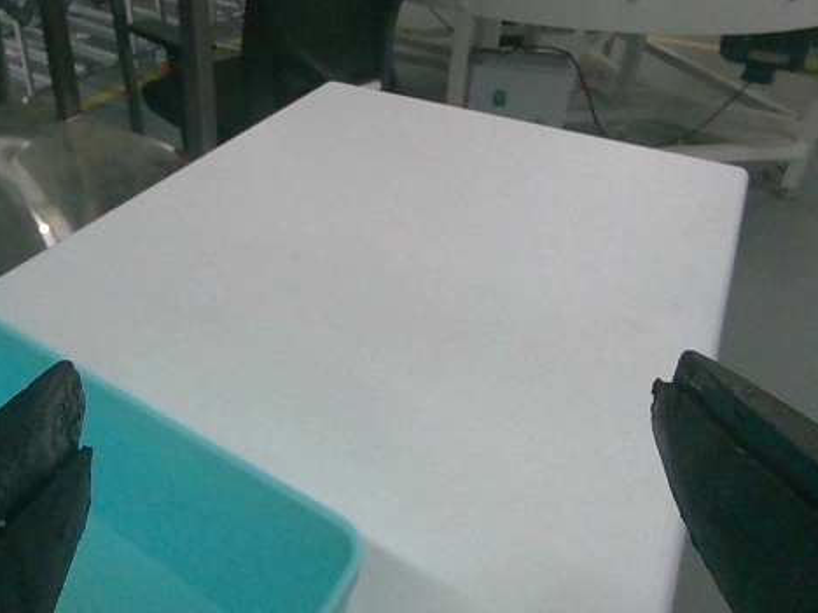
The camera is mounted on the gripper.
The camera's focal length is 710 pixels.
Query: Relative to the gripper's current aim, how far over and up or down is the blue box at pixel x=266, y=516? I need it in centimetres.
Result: Translate 2.7 centimetres left and 15.8 centimetres down.
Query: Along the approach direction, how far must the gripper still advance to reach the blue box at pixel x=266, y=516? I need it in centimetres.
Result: Approximately 9.2 centimetres.
